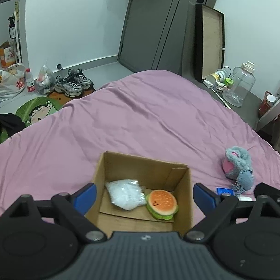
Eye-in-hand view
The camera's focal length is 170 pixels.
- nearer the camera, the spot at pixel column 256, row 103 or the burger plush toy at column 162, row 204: the burger plush toy at column 162, row 204
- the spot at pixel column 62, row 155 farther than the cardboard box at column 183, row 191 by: 0.084 metres
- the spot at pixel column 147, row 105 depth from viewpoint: 0.524 metres
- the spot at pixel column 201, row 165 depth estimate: 0.417 metres
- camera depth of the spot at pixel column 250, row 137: 0.521 metres
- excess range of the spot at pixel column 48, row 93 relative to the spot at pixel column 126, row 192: 0.844 metres
